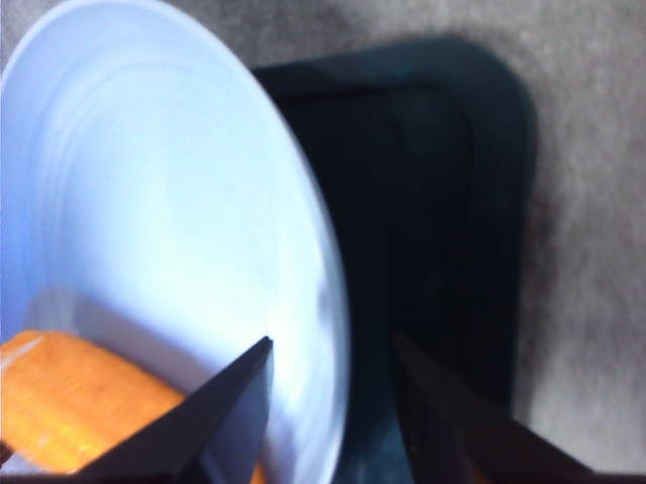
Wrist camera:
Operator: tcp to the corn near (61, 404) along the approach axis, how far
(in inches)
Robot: 1.1 inches
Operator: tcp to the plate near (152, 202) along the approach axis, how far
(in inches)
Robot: 2.4 inches
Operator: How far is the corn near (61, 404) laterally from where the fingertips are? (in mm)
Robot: 98 millimetres to the left
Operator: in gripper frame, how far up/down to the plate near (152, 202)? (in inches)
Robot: 0.9 inches up
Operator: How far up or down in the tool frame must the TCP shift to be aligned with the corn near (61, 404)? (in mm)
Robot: 43 millimetres down
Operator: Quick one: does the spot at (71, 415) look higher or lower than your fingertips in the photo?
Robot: lower
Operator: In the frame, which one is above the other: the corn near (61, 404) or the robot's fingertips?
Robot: the robot's fingertips
